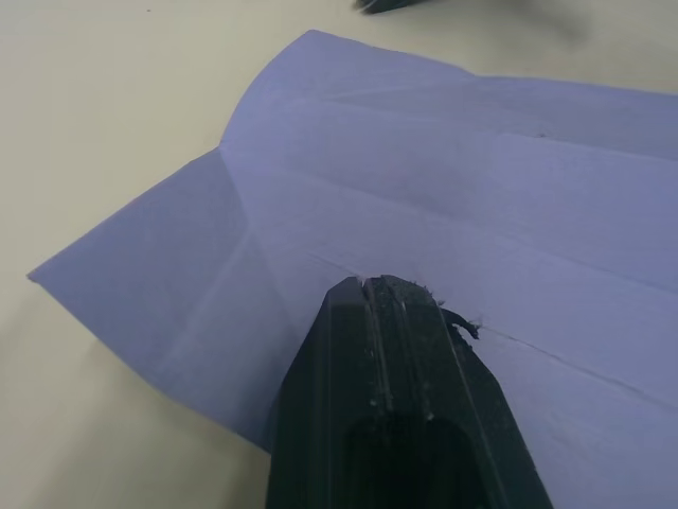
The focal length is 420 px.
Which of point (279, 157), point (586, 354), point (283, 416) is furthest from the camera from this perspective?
point (279, 157)

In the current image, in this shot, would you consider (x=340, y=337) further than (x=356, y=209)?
No

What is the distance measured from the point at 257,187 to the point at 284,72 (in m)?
0.049

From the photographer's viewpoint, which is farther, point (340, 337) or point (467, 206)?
point (467, 206)

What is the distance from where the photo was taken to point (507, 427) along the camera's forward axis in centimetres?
5.7

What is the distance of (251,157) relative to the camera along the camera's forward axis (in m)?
0.120

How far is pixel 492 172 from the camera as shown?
118 millimetres

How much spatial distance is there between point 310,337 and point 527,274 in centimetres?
6.1

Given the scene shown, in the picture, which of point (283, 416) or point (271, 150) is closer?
point (283, 416)

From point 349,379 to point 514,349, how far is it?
0.159 feet

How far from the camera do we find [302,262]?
0.105m

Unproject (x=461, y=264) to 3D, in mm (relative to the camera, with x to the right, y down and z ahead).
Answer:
(31, 3, 105)

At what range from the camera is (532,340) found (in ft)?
0.301

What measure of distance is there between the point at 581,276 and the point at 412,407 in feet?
0.218

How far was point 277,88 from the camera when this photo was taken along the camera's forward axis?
0.135m

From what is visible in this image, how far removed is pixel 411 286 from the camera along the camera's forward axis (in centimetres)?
7.9

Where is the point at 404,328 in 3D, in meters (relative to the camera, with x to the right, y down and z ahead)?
(0.010, 0.012, 0.067)

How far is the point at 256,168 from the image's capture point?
11.9 cm

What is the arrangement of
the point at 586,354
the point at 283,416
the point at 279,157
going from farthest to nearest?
the point at 279,157 → the point at 586,354 → the point at 283,416

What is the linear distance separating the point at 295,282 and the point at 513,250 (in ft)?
0.182

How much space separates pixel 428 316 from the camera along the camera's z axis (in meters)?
0.070

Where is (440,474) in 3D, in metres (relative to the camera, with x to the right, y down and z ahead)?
(0.013, 0.029, 0.055)

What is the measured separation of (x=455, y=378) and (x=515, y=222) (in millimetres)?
63
